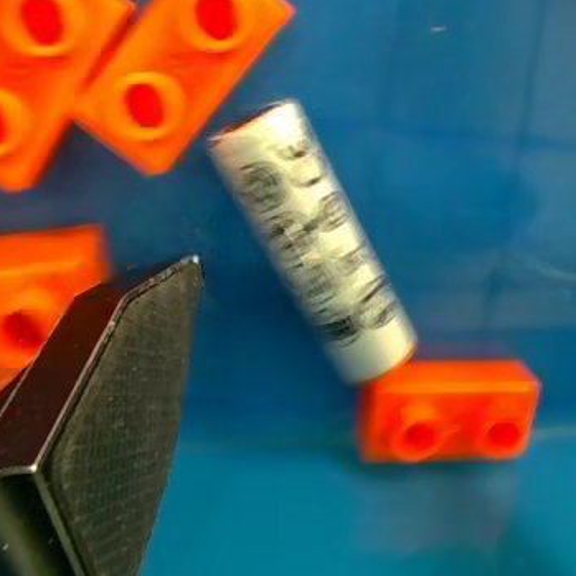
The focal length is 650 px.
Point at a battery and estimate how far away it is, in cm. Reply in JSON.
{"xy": [274, 165], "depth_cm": 10.0}
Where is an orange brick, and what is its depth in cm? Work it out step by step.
Position in the image: (215, 14)
Edge pixels: (138, 23), (227, 94)
Size in pixels = sqrt((227 - 138)**2 + (94 - 23)**2) = 114 px
True size ~ 1.6 cm
Depth = focal length * true size / size in pixels = 650 * 1.6 / 114 = 9.1 cm
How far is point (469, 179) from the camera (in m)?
0.119
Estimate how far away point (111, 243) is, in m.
0.107
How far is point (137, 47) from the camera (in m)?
0.092
